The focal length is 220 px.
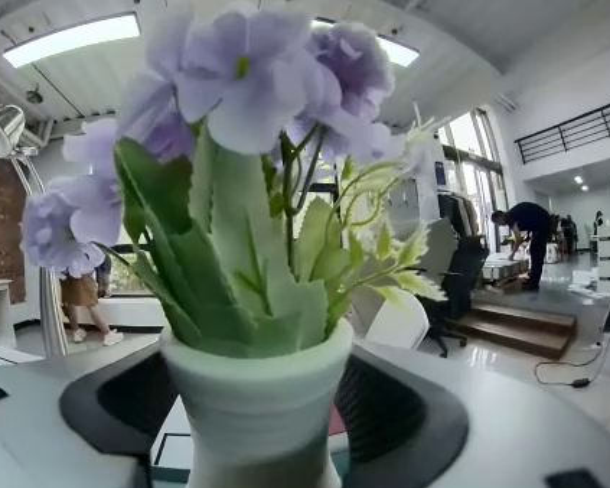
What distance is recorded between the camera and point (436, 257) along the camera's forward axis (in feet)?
8.358

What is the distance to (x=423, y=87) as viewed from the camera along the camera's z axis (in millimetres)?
2289

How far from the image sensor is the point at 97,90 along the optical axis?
1.381m

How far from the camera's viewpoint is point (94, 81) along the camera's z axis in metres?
1.258

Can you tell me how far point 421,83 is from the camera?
7.269 feet

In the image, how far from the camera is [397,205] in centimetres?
279.7

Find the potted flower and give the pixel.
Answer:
(255, 452)
